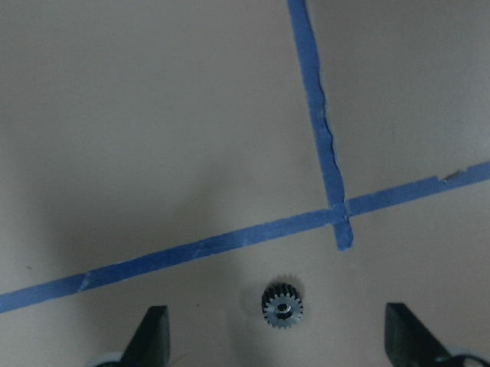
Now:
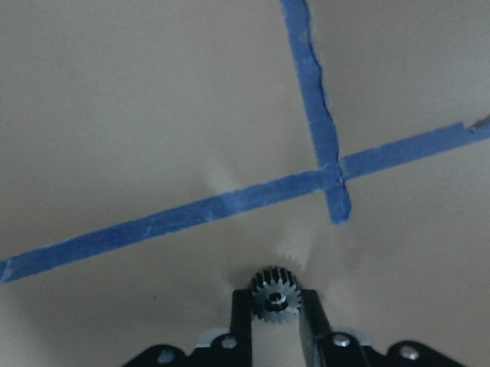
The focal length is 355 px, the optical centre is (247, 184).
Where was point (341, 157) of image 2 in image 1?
[345, 200]
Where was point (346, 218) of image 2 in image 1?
[349, 246]
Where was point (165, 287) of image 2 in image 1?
[207, 297]
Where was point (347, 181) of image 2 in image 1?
[350, 218]
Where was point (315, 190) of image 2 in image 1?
[326, 224]
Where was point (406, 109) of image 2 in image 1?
[395, 166]
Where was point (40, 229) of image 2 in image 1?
[115, 249]
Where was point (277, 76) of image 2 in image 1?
[300, 140]
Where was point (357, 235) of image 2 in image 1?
[357, 260]
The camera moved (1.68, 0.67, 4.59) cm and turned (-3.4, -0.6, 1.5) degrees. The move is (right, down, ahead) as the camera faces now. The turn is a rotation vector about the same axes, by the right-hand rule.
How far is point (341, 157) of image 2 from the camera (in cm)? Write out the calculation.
In image 1: (345, 200)
Lens distortion: small
Corrected for the turn = (345, 200) rotated by (3.4, 0.6, -1.5) degrees = (349, 176)
Shift in y = 176 - 157 = 19 px
Pixels from centre = 176 - 184 = -8 px
Depth = (focal length * move down - pixels from centre * move ahead) / shift = (355 * 0.67 - (-8) * 4.59) / 19 = (237.85 - (-36.72)) / 19 = 274.57 / 19 = 14.5 cm
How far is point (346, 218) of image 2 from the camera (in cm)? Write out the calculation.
In image 1: (349, 246)
Lens distortion: small
Corrected for the turn = (349, 246) rotated by (3.4, 0.6, -1.5) degrees = (353, 222)
Shift in x = 353 - 346 = 7 px, too small to triangulate
Estimated depth ~ 15.0 cm
